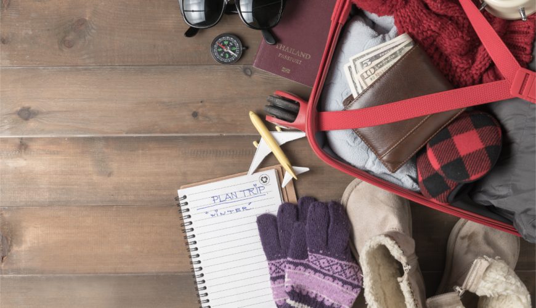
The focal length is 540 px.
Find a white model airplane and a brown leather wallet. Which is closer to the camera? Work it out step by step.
White model airplane: at (267, 150), depth ≈ 78.9 cm
Brown leather wallet: at (400, 89), depth ≈ 64.0 cm
Depths: 64.0 < 78.9
Closer: brown leather wallet
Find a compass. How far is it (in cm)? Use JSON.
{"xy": [227, 48], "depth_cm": 77.8}
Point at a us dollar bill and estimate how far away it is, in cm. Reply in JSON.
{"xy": [376, 53], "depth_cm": 66.0}
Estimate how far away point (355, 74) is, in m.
0.668
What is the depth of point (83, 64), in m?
0.802
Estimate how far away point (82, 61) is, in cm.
80.1
